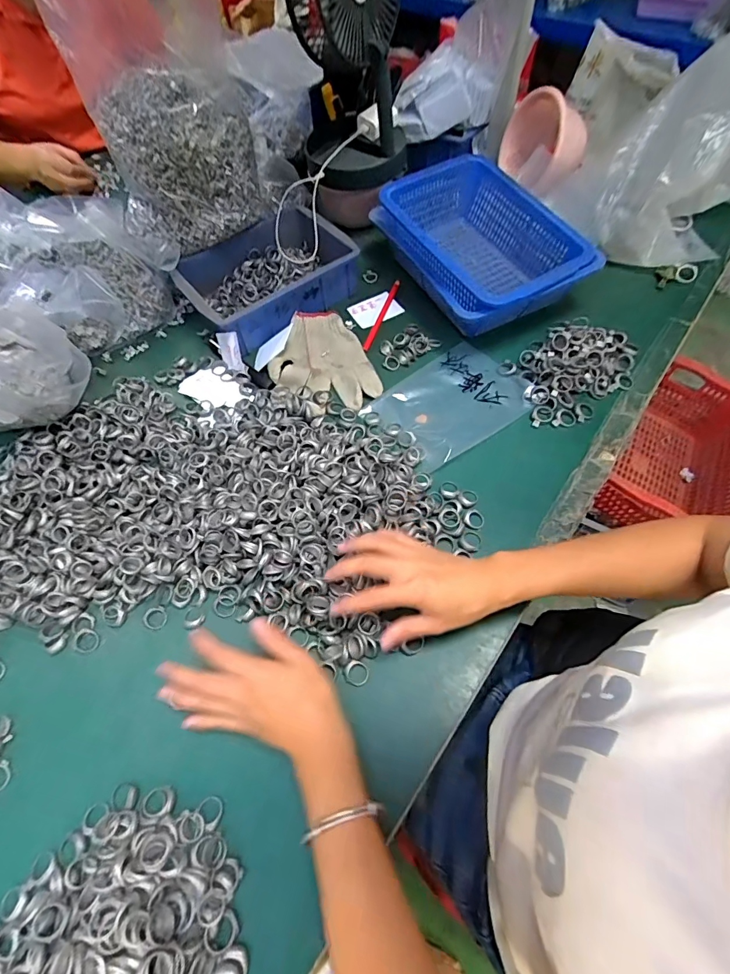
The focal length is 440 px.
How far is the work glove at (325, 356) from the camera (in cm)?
61.4
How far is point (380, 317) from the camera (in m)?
0.664
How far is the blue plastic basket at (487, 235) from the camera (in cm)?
64.3
